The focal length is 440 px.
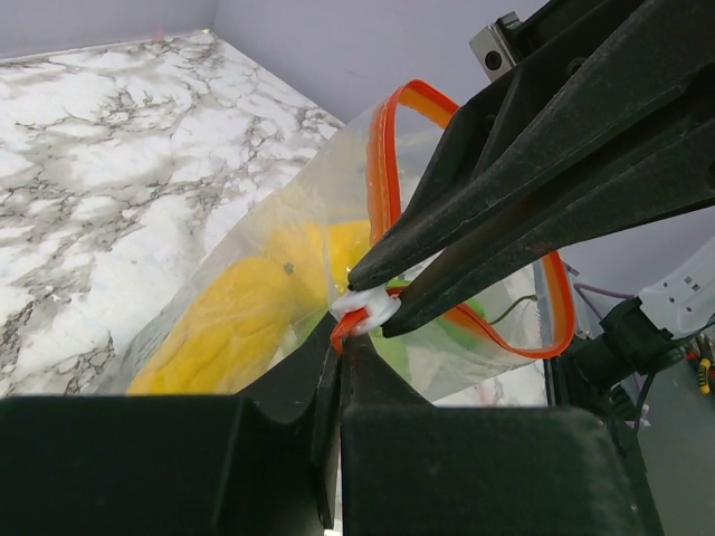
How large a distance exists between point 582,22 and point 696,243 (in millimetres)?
847

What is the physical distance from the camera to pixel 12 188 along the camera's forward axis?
1.147 feet

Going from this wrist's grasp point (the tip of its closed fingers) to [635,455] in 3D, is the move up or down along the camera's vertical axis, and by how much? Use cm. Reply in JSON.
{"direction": "down", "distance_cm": 21.0}

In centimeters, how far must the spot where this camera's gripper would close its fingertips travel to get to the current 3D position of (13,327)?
25.5

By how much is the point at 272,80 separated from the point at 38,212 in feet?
1.669

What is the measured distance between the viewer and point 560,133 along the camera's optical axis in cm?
9.0

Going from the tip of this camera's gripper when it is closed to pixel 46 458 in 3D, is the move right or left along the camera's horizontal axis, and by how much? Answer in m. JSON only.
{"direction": "left", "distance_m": 0.016}

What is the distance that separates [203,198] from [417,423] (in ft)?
1.537

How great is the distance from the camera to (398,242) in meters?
0.106

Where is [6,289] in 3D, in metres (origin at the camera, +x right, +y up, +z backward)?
(-0.241, -0.011, -0.294)

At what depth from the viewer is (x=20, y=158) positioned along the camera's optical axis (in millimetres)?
373

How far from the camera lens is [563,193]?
0.095 m

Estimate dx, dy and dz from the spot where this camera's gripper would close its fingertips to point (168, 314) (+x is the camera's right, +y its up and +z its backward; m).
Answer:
(-0.141, -0.013, -0.184)

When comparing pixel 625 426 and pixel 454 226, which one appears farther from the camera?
pixel 625 426

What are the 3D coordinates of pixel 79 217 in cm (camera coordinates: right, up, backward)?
(-23.6, 4.7, -36.4)

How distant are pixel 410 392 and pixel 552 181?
0.190ft

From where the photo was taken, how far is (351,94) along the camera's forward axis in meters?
0.792

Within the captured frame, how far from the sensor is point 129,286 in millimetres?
344

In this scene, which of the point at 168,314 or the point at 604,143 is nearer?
the point at 604,143

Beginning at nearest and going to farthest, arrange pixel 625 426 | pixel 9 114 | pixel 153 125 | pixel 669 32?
1. pixel 669 32
2. pixel 9 114
3. pixel 153 125
4. pixel 625 426

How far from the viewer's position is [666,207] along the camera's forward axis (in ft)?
0.299

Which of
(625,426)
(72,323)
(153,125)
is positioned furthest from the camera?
(625,426)

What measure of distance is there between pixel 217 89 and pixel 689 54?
65.8cm

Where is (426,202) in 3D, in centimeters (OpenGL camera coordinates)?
(1.8, 2.0, -12.2)

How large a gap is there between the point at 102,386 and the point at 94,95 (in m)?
0.359

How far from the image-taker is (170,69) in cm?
60.5
